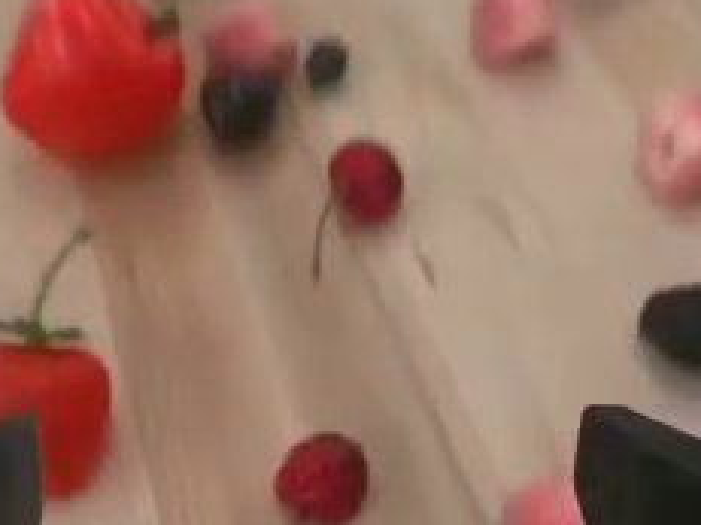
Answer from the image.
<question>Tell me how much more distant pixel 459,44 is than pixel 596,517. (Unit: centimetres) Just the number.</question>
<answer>23.7</answer>
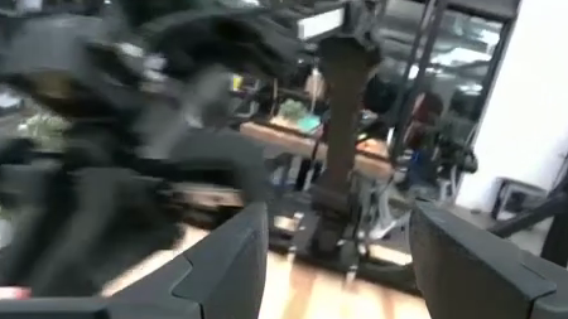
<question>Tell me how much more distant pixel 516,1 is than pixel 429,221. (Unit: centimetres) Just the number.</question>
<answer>426.5</answer>
